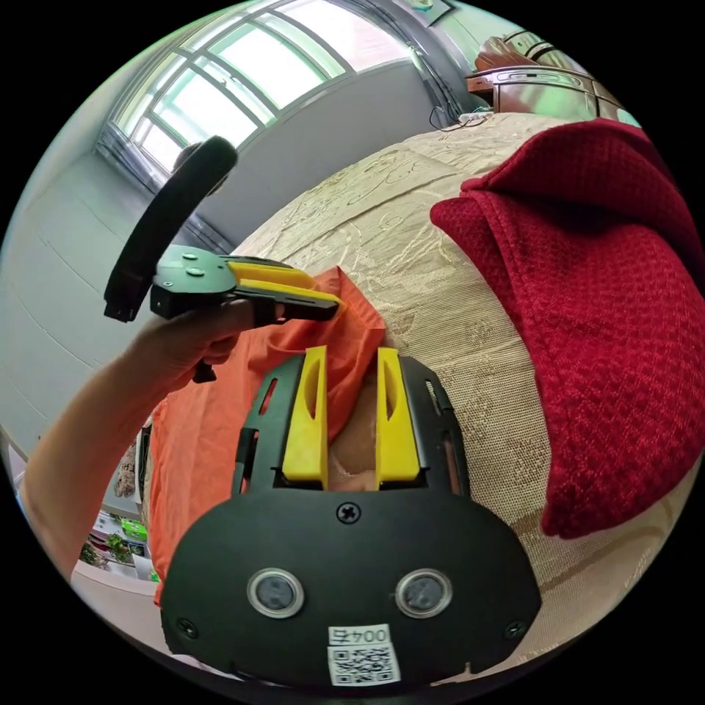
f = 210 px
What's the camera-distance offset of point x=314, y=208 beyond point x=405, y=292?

39.7 cm.

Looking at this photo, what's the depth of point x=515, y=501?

8.7 cm.

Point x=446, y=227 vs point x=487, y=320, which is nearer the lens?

Point x=487, y=320.

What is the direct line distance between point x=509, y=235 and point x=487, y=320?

7.8 cm.

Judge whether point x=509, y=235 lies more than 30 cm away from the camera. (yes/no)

No.

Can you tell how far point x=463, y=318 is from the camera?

16.8 cm.

